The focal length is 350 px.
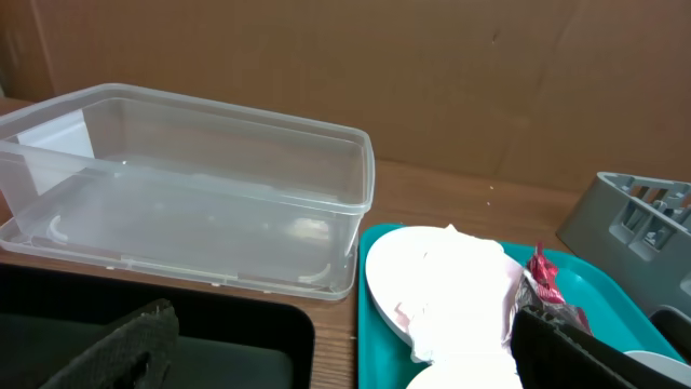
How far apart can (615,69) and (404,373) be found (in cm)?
58.2

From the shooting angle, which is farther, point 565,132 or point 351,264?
point 565,132

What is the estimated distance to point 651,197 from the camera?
503 millimetres

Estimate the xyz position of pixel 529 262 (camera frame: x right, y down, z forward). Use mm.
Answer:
(188, 68, 359)

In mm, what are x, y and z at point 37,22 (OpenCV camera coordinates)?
(-464, -260, 522)

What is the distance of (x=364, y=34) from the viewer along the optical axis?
20.68 inches

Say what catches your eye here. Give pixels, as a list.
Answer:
- clear tub [185, 185]

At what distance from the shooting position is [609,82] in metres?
0.561

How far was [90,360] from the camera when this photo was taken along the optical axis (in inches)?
2.51

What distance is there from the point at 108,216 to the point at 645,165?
2.719 feet

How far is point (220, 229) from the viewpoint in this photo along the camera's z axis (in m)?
0.291

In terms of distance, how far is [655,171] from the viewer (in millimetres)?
645

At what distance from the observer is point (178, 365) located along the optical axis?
0.243 m

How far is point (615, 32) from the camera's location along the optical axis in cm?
52.3

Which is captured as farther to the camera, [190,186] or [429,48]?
[429,48]

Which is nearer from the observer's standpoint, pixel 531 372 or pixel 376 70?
pixel 531 372

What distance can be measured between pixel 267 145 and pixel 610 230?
442 mm

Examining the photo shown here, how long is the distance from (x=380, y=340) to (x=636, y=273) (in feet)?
1.064
